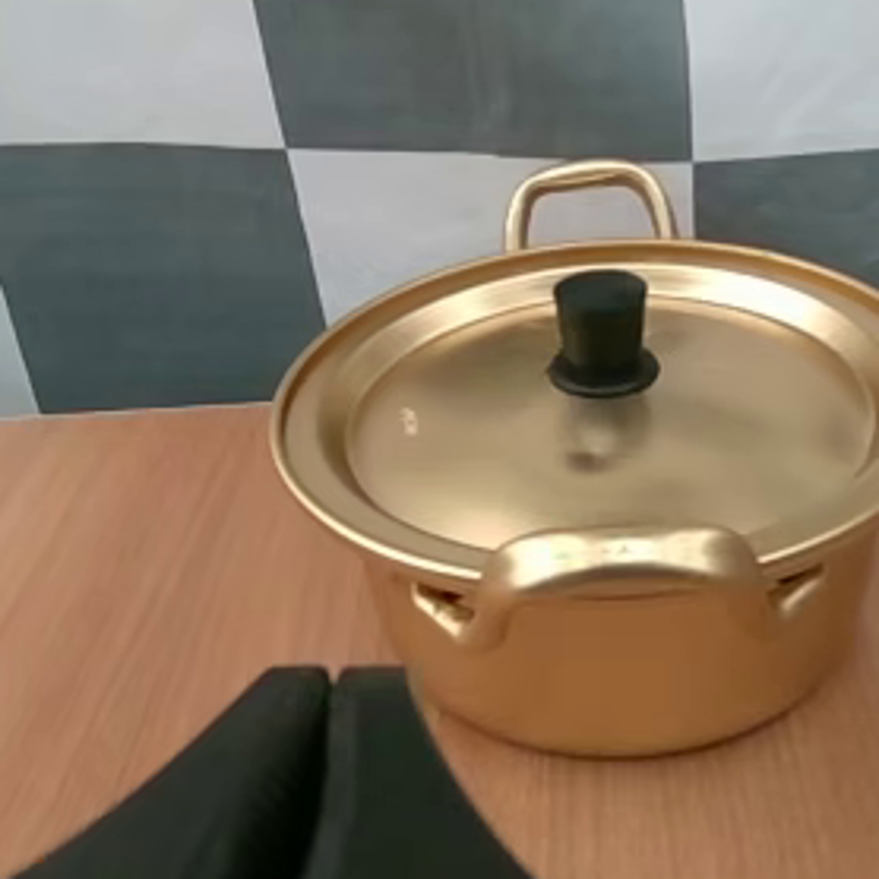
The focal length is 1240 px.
Would it be wrong to say the lid is in the right half of the picture?
Answer: no
Which side edge of the image is the lid not close to, right or left?
Answer: left
